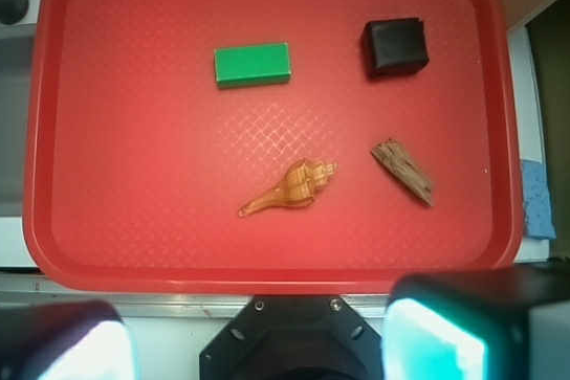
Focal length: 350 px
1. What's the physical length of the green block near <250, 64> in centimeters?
6.2 cm.
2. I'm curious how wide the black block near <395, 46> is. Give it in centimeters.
5.0 cm.
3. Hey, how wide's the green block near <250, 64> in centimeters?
3.2 cm.
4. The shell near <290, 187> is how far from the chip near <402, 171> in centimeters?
9.3 cm.
